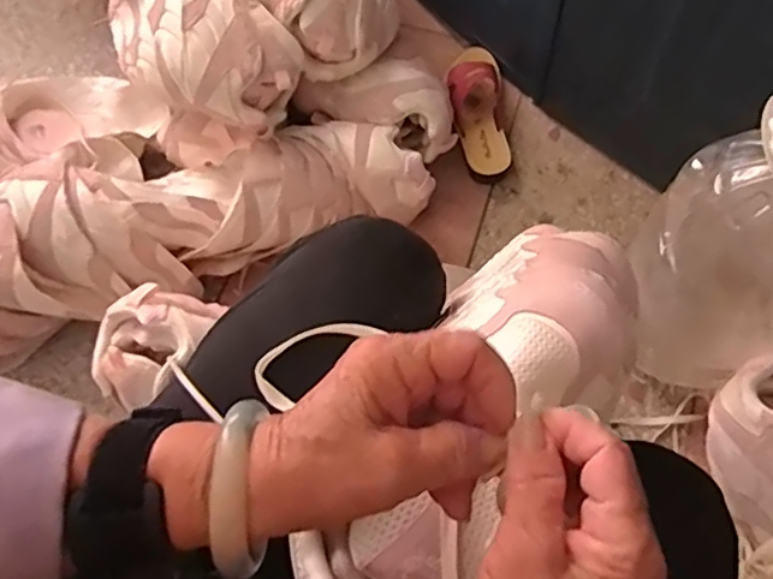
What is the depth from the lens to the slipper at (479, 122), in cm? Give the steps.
Edge pixels: (469, 47), (488, 182)
True size across the view ≈ 20.3 cm
Size in the image = √((488 - 469)² + (182 - 47)²) = 136 px
Focal length ≈ 680 px
Distance from the camera = focal length × true size / size in the image = 680 × 20.3 / 136 = 101.5 cm
